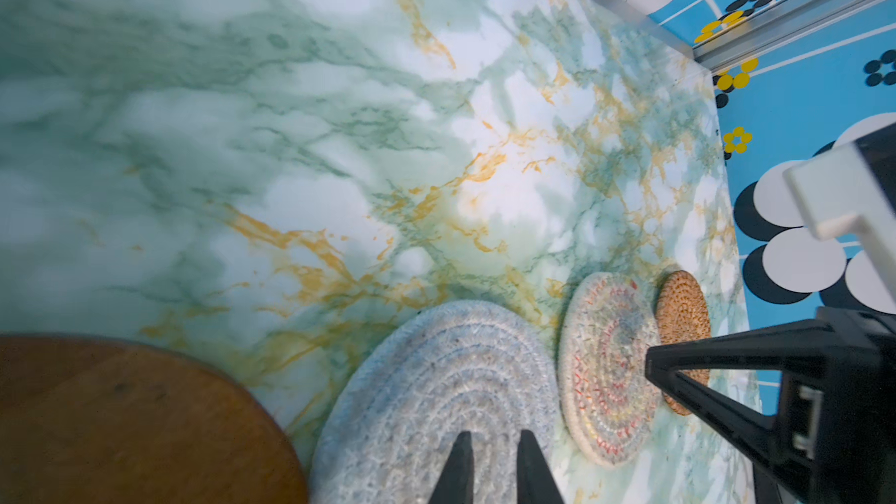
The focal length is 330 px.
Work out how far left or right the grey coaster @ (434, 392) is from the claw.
2 centimetres left
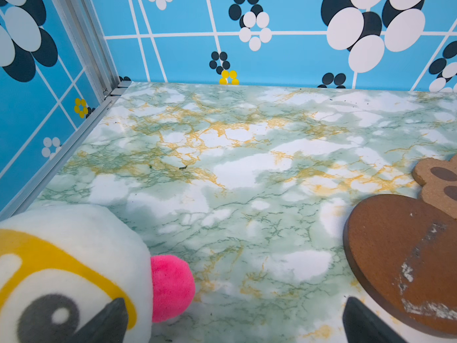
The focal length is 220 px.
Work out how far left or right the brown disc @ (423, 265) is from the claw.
16 centimetres right
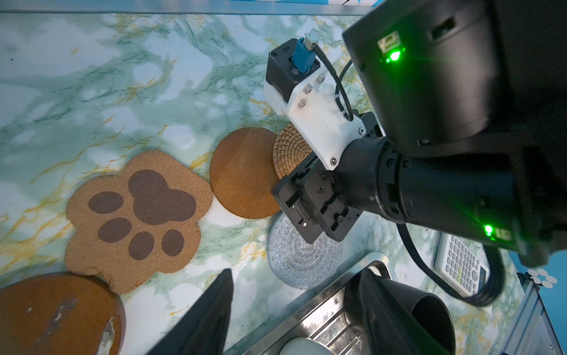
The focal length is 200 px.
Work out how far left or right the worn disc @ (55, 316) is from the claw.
20 centimetres left
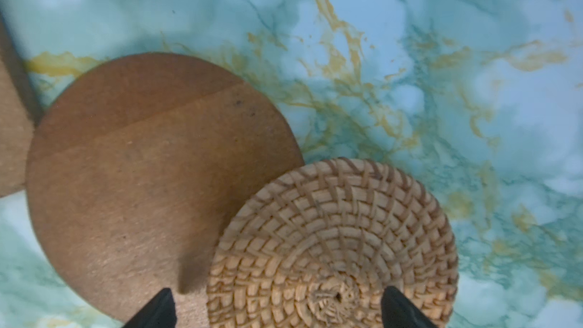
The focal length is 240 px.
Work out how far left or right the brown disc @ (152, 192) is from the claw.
5 centimetres left
